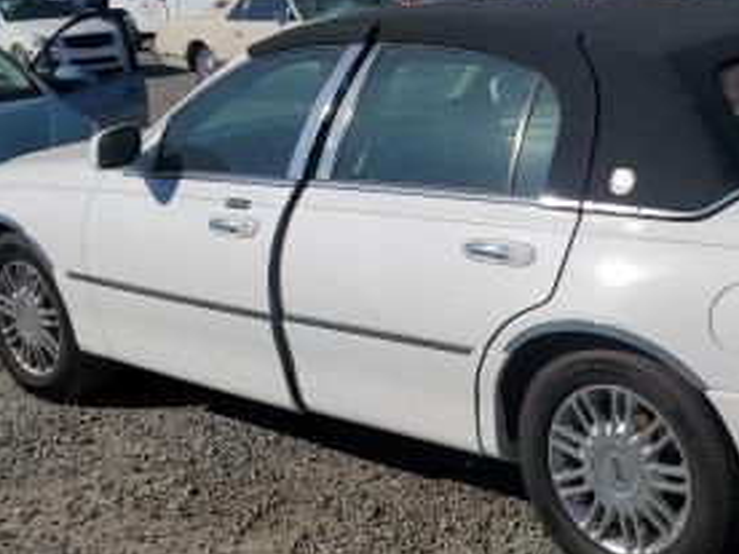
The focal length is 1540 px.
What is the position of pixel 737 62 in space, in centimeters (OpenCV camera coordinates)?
(103, -60, 426)

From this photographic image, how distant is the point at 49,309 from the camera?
614 cm

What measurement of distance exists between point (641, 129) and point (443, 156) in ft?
2.30

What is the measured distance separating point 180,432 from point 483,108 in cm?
199

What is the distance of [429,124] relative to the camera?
461cm

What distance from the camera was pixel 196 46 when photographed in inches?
866

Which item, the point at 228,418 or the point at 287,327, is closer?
the point at 287,327

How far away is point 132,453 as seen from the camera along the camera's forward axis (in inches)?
222

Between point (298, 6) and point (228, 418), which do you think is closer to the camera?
point (228, 418)

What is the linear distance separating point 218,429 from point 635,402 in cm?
225

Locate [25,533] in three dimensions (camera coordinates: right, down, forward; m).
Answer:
(-1.08, 0.82, 4.98)

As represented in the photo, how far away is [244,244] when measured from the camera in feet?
16.3

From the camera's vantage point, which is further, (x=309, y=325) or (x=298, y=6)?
(x=298, y=6)

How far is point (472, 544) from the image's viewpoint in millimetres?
4541

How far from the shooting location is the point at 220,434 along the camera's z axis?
5.73m

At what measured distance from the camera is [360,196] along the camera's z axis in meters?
4.65

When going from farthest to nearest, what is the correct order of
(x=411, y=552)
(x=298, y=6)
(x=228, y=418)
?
1. (x=298, y=6)
2. (x=228, y=418)
3. (x=411, y=552)

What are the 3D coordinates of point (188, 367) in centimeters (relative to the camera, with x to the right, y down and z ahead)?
(-61, 31, 535)

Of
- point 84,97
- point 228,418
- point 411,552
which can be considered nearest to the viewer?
point 411,552

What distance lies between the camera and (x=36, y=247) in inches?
236

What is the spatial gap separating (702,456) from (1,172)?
11.7 feet

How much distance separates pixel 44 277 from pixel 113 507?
1230mm

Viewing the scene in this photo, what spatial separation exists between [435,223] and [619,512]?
0.98 meters
